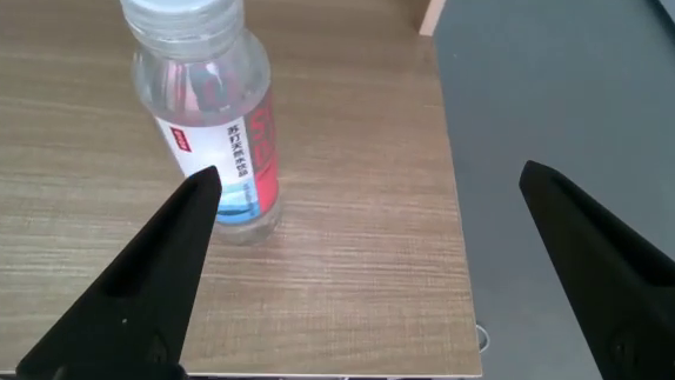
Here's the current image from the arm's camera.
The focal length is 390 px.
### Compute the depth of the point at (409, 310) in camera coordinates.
27.6 cm.

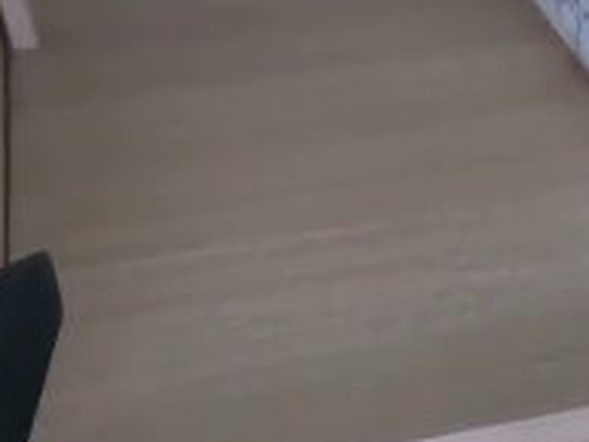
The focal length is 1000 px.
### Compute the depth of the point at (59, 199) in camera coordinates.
51.6 cm.

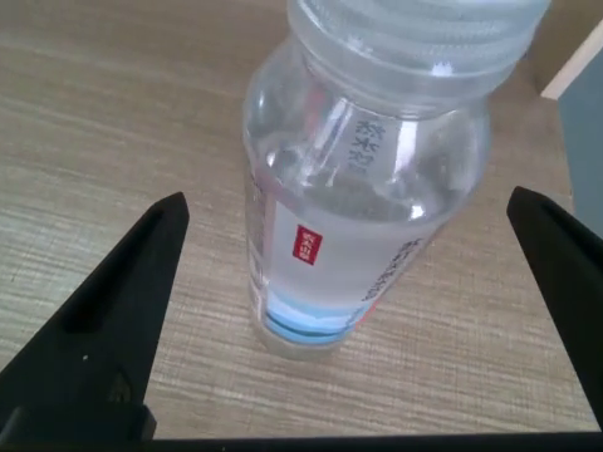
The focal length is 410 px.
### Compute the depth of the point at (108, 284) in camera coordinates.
8.4 cm.

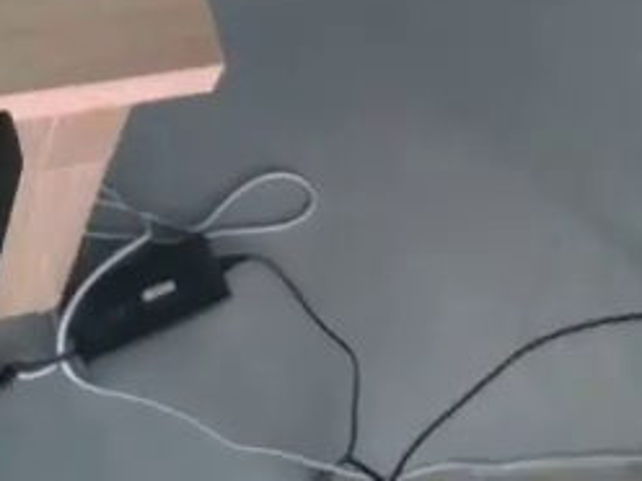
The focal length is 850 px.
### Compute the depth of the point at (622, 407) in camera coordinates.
137.3 cm.

